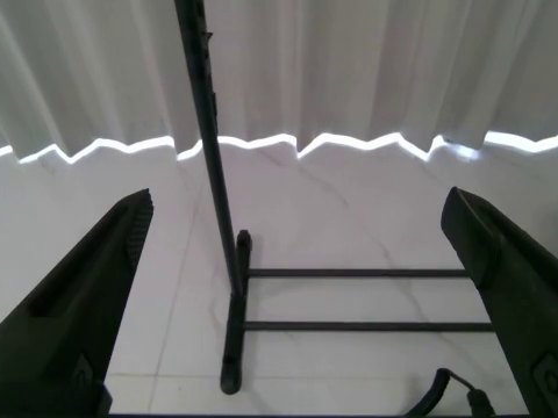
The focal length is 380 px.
pixel (x=474, y=65) z distance from camera - 1119 millimetres
range to pixel (x=297, y=271) - 942 millimetres
deeper object, pixel (x=193, y=247) vs pixel (x=104, y=136) - Pixel (x=104, y=136)
pixel (x=329, y=19) depth - 1052 millimetres
pixel (x=193, y=247)–pixel (x=521, y=185) distance - 1013 millimetres
